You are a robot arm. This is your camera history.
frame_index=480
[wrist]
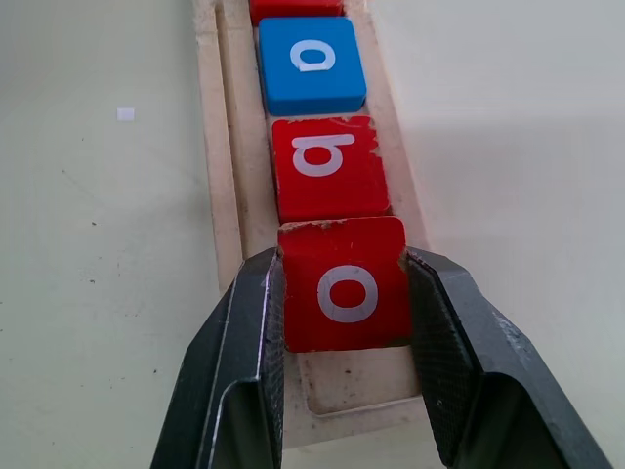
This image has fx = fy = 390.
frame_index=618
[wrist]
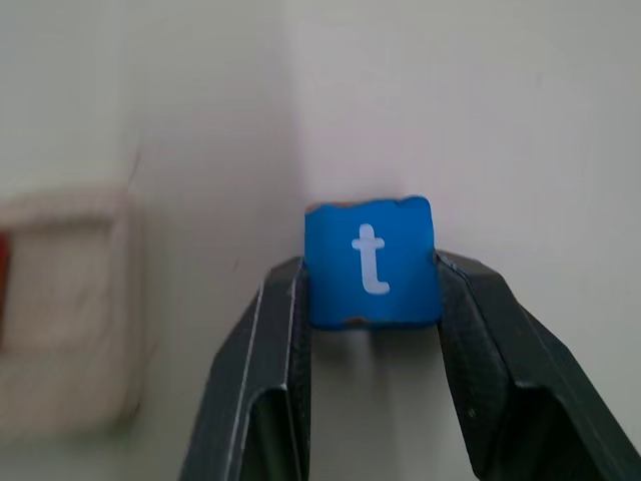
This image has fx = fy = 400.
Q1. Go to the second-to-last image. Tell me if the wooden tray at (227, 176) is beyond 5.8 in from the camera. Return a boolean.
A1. false

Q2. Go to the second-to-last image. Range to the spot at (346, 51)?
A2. The camera is 4.8 in from the spot at (346, 51).

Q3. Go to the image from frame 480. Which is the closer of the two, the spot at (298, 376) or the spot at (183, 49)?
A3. The closer one is the spot at (298, 376).

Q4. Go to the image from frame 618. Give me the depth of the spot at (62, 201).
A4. Around 4.0 in.

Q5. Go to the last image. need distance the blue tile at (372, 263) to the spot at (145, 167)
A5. About 2.8 in, straight-line.

